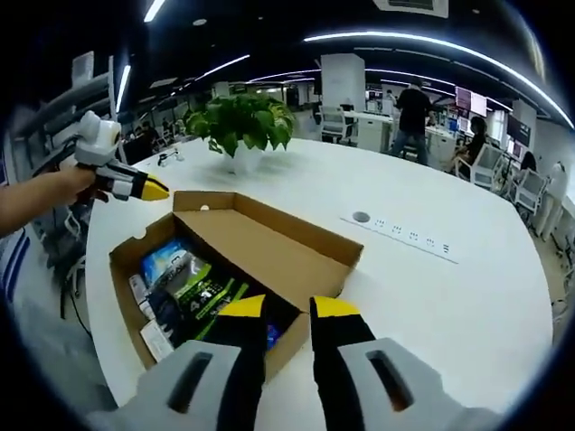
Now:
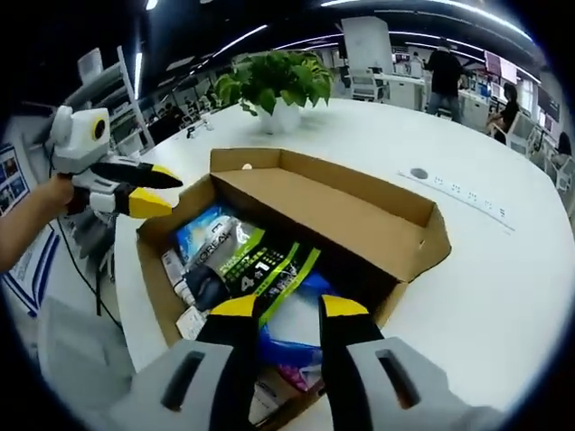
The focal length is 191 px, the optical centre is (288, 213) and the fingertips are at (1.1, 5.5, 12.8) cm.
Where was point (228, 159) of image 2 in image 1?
[189, 200]
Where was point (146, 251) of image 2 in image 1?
[117, 273]
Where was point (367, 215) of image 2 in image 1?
[296, 256]
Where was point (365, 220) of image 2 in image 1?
[292, 261]
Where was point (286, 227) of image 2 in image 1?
[225, 265]
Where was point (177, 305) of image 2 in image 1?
[141, 319]
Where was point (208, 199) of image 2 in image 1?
[169, 234]
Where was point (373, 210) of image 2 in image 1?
[304, 251]
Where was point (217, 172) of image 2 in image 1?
[178, 211]
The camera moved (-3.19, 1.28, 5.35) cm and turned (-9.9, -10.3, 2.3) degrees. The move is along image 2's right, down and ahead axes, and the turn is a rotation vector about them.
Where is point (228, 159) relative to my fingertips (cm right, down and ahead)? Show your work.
Match in image 1: (189, 200)
Lens distortion: too large to triangulate
Depth ~ 29.9 cm
Right of the camera ~ -10.0 cm
Down from the camera ~ -9.1 cm
From the fingertips = (right, down, depth) - fingertips = (-10.0, -9.1, 29.9) - (1.1, 5.5, 12.8) = (-11.1, -14.6, 17.1) cm
Is that point where the fingertips would close? no
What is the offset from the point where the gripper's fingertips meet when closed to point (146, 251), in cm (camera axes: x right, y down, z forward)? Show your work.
Match in image 1: (117, 273)
Lens distortion: too large to triangulate
Depth ~ 20.8 cm
Right of the camera ~ -19.8 cm
Down from the camera ~ 5.3 cm
From the fingertips = (right, down, depth) - fingertips = (-19.8, 5.3, 20.8) - (1.1, 5.5, 12.8) = (-20.9, -0.2, 8.0) cm
Is that point where the fingertips would close? no
